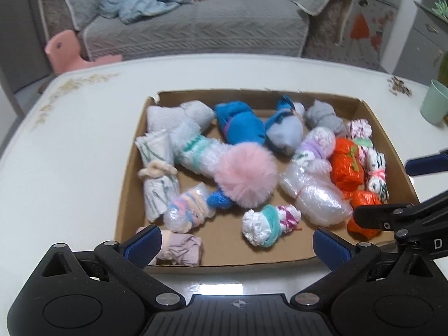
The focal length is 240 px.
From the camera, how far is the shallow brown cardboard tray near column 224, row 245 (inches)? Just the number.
9.1
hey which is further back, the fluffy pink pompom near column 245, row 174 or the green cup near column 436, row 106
green cup
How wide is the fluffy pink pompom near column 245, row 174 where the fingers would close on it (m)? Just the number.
0.062
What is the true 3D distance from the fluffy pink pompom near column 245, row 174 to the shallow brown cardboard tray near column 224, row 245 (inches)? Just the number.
3.0
